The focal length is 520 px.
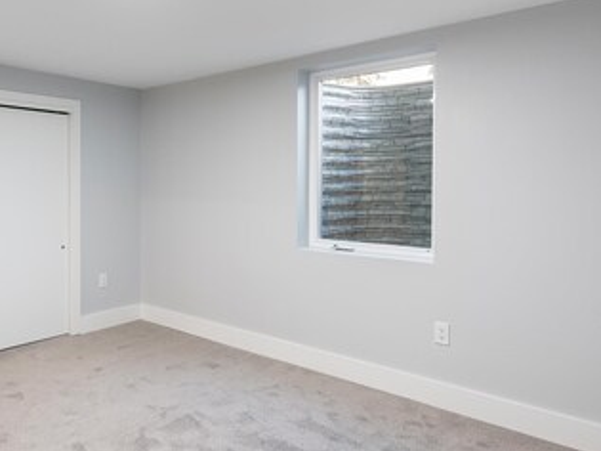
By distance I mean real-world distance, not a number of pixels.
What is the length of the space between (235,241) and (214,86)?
130 cm

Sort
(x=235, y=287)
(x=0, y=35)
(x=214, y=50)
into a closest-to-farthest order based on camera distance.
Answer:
(x=0, y=35)
(x=214, y=50)
(x=235, y=287)

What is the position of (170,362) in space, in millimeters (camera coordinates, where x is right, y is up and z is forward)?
(-972, -993, 3742)

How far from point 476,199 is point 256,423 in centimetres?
176

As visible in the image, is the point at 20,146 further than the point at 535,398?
Yes

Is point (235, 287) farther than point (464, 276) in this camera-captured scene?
Yes

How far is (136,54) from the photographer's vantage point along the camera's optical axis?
11.2 ft

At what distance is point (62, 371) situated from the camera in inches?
134

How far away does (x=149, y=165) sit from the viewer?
4696 mm

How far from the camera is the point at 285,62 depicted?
3.85 m

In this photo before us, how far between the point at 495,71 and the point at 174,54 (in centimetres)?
198

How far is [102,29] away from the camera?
2.83 metres

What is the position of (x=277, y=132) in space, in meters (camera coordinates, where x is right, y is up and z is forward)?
(-0.20, 0.70, 3.91)

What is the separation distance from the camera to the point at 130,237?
4.72 meters

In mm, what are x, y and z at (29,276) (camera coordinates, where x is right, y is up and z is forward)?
(-2236, -428, 3922)

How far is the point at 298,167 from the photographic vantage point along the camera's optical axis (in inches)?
152

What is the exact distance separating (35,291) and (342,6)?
10.5 ft

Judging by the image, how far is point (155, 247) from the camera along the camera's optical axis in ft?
15.5

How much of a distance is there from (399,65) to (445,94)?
430 mm

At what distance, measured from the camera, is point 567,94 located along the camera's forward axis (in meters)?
2.97

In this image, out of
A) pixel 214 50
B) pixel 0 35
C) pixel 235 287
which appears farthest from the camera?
pixel 235 287

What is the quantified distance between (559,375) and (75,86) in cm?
386
